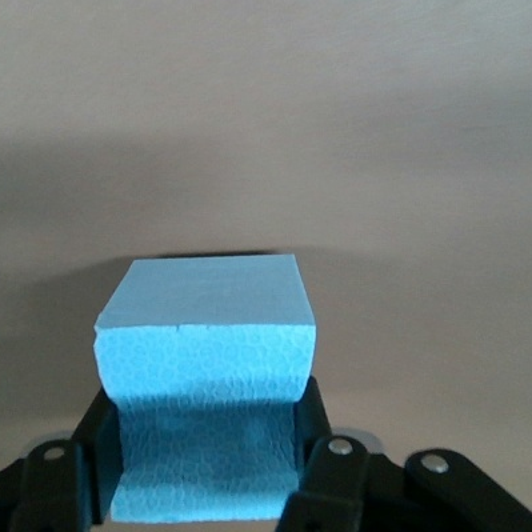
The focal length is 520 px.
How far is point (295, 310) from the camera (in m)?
0.143
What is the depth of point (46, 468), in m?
0.109
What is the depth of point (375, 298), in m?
0.207
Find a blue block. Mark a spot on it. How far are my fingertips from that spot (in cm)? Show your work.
Where the fingertips would meet: at (210, 402), depth ≈ 16.4 cm
Blue block: at (207, 339), depth ≈ 13.4 cm
Ahead = object depth - fingertip depth = 13.4 - 16.4 = -3.0 cm
Right of the fingertips ≈ 0.1 cm
Down from the fingertips ≈ -2.7 cm
Straight-line distance = √(ahead² + right² + down²) = √((-3.0)² + 0.1² + (-2.7)²) = 4.0 cm
